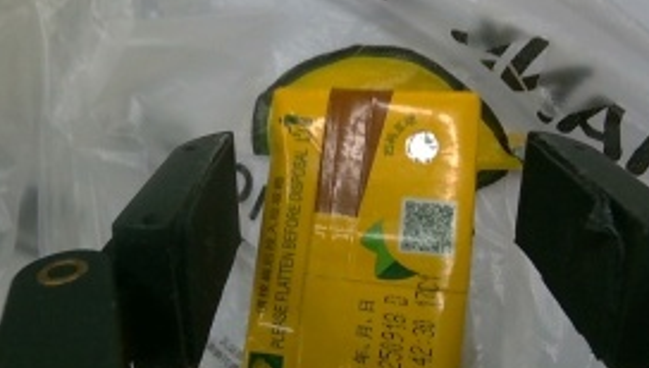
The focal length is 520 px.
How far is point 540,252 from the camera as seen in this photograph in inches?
3.69

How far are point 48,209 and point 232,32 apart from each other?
0.100 meters

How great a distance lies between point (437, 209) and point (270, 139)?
1.39 inches

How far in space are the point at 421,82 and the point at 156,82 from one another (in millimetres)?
107

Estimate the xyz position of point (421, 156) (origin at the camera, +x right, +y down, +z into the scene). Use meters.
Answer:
(0.018, -0.005, 0.096)

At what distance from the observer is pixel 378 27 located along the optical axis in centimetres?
21.0

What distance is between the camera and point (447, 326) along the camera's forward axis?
0.297 feet

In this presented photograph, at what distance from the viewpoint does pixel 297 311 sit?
0.095 m

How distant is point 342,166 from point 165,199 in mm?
34

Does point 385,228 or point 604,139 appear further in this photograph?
point 604,139

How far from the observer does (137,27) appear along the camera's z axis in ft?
0.683

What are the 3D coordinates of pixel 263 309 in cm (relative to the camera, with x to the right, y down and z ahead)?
(-1.1, 2.3, 9.7)

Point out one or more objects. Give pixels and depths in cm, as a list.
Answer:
- bag [84, 46]: 19.7 cm

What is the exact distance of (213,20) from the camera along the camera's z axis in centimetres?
22.1

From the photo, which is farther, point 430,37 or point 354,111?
point 430,37

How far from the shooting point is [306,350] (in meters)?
0.094

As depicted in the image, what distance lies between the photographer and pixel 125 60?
0.675ft

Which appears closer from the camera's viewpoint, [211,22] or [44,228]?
[44,228]
